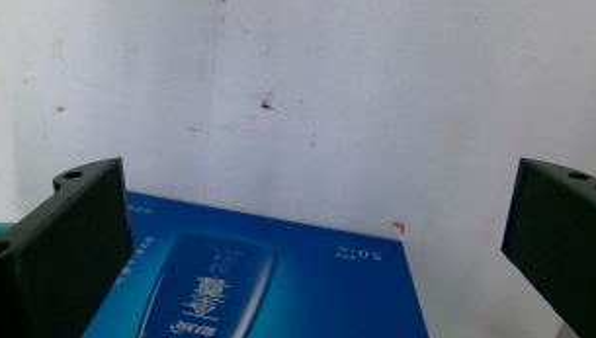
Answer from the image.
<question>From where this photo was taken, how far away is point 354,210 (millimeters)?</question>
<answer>324</answer>
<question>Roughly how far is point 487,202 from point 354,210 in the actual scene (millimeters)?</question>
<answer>96</answer>
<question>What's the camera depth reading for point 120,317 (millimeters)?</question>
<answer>202</answer>
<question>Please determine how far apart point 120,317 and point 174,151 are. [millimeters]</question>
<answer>142</answer>
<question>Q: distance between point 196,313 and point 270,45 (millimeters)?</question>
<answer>175</answer>
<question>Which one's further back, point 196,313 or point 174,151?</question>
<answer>point 174,151</answer>
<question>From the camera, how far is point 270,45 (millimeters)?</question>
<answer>284</answer>
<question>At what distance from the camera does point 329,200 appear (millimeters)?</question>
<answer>322</answer>
